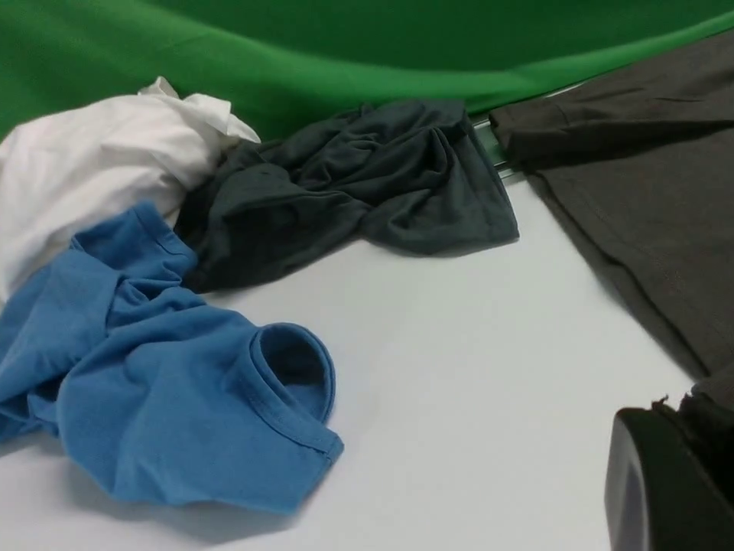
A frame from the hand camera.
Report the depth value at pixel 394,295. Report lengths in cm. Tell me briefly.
Estimated at 46.1 centimetres.
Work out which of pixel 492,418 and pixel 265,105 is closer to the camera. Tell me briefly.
Closer: pixel 492,418
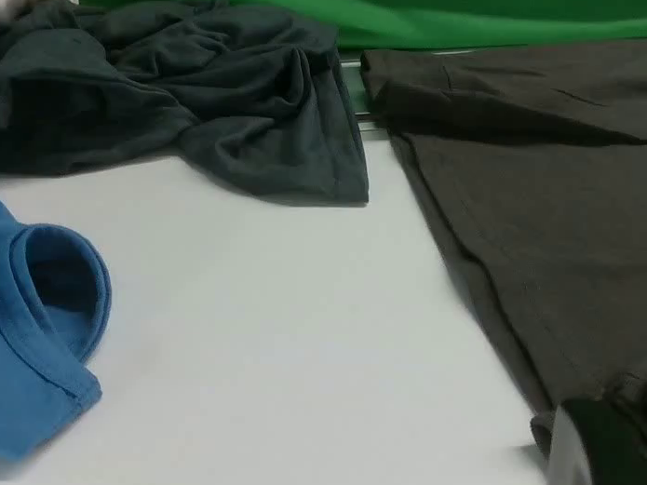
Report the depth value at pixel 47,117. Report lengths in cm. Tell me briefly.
Estimated at 49.2 centimetres.
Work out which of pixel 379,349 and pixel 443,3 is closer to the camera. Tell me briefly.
Closer: pixel 379,349
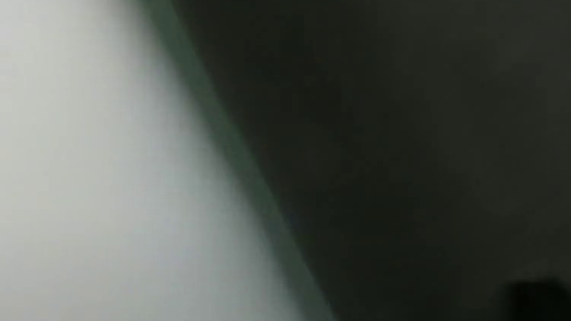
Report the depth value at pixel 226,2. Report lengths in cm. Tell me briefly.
Estimated at 16.4 centimetres.
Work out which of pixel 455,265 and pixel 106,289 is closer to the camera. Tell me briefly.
Closer: pixel 106,289
